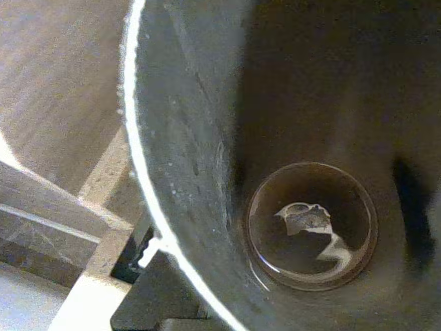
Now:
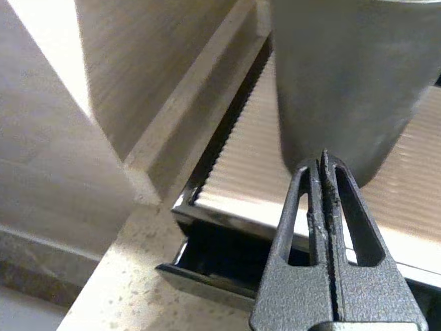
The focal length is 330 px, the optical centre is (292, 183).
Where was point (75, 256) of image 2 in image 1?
[86, 242]
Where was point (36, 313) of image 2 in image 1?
[55, 299]
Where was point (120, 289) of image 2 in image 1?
[92, 323]
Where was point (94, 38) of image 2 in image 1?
out of view
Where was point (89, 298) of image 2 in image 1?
out of view
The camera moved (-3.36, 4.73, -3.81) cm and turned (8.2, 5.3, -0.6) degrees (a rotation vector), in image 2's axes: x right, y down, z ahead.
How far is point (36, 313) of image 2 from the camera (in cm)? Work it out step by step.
In image 1: (55, 299)
Lens distortion: small
Corrected for the turn = (55, 299) rotated by (-8.2, -5.3, 0.6) degrees = (-15, 364)
Parallax in x = -15 - 36 = -51 px
Pixels from centre = -15 - 292 = -307 px
Depth = (focal length * move right - pixels from centre * move ahead) / parallax = (330 * (-3.36) - (-307) * (-3.81)) / (-51) = (-1108.8 - 1169.67) / (-51) = -2278.47 / (-51) = 44.7 cm
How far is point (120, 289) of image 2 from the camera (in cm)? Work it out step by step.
In image 1: (92, 323)
Lens distortion: small
Corrected for the turn = (92, 323) rotated by (-8.2, -5.3, 0.6) degrees = (27, 392)
Parallax in y = 392 - 289 = 103 px
Pixels from centre = 392 - 183 = 209 px
Depth = (focal length * move down - pixels from centre * move ahead) / parallax = (330 * 4.73 - 209 * (-3.81)) / 103 = (1560.9 - (-796.29)) / 103 = 2357.19 / 103 = 22.9 cm
